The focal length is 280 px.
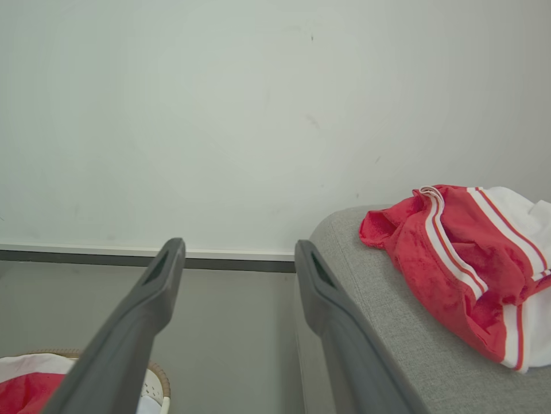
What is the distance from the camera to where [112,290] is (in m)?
0.72

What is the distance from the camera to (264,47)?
0.58 metres

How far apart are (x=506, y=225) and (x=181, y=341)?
60.7cm

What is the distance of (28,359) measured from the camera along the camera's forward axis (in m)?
0.36

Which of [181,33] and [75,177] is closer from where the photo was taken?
[181,33]

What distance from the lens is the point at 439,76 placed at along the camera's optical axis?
0.62 meters

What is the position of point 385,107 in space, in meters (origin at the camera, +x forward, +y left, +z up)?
(0.646, -0.233, 0.213)

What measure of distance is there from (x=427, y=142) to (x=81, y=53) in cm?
78.9

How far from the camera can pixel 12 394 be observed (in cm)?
33.7

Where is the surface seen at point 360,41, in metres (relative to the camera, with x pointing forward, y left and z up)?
(0.589, -0.164, 0.324)

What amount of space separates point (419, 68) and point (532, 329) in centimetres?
54.8

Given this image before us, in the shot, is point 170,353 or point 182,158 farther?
point 182,158

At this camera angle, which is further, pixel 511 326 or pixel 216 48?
pixel 216 48

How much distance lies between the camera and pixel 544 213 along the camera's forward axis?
280mm

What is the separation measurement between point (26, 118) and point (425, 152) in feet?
3.13

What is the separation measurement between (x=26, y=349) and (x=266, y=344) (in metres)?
0.54

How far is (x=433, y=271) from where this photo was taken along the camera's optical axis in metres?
0.27

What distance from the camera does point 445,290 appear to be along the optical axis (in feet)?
0.81

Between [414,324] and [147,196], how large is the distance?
0.67 metres

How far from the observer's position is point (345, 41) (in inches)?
23.15

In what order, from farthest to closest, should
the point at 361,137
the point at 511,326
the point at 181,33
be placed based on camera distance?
the point at 361,137, the point at 181,33, the point at 511,326

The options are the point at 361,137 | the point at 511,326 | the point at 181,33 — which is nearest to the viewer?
the point at 511,326

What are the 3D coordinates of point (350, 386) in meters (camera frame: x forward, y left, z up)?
(0.059, -0.016, -0.039)
